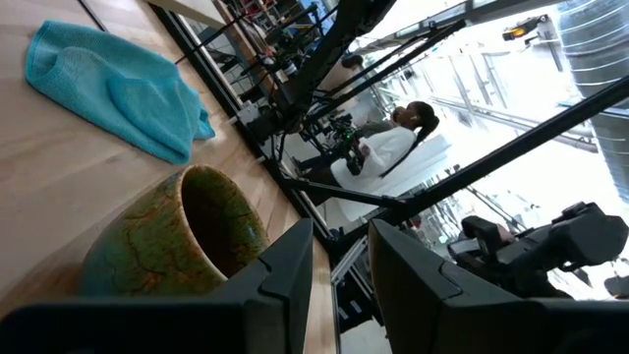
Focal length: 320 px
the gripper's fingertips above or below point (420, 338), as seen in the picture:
Above
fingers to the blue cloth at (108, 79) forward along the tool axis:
275 millimeters
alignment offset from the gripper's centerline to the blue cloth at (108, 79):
Left: 246 millimeters; up: 40 millimeters
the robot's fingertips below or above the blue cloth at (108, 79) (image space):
Below
